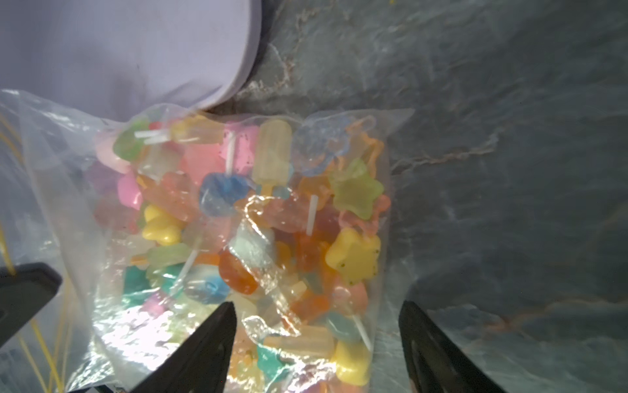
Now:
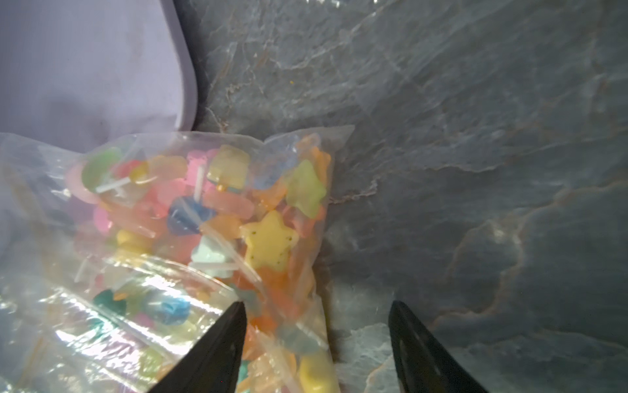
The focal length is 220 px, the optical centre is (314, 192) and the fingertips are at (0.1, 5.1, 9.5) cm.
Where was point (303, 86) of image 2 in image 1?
[407, 6]
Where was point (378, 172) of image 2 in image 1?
[502, 123]
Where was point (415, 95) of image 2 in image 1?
[587, 14]
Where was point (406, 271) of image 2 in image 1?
[518, 248]
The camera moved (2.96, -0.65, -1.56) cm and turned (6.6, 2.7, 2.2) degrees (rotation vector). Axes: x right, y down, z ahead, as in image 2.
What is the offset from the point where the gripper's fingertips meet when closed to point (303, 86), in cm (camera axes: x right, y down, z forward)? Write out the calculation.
In image 1: (407, 6)
Lens distortion: small
Corrected for the turn = (407, 6) rotated by (-6.6, -2.7, -2.2) degrees = (382, 46)
Parallax in x = 382 - 303 = 79 px
Pixels from centre = 382 - 314 = 68 px
Depth = (focal length * move right - pixels from centre * move ahead) / parallax = (220 * 2.96 - 68 * (-1.56)) / 79 = (651.2 - (-106.08)) / 79 = 757.28 / 79 = 9.6 cm
Right of the camera ≈ -0.5 cm
Down from the camera ≈ -4.3 cm
From the fingertips = (right, down, depth) - fingertips = (-0.5, -4.3, 9.6) - (0.1, 5.1, 9.5) = (-0.6, -9.4, 0.1) cm
Between the fingers? no
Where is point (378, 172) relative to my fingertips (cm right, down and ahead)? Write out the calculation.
In image 1: (502, 123)
Lens distortion: small
Corrected for the turn = (502, 123) rotated by (-6.6, -2.7, -2.2) degrees = (478, 146)
Parallax in x = 478 - 378 = 100 px
Pixels from centre = 478 - 314 = 164 px
Depth = (focal length * move right - pixels from centre * move ahead) / parallax = (220 * 2.96 - 164 * (-1.56)) / 100 = (651.2 - (-255.84)) / 100 = 907.04 / 100 = 9.1 cm
Right of the camera = (x - centre x) * depth / focal length = (378 - 314) * 9.1 / 220 = 2.6 cm
Down from the camera = (y - centre y) * depth / focal length = (172 - 192) * 9.1 / 220 = -0.8 cm
From the fingertips = (right, down, depth) - fingertips = (2.6, -0.8, 9.1) - (0.1, 5.1, 9.5) = (2.5, -5.9, -0.4) cm
Between the fingers? no
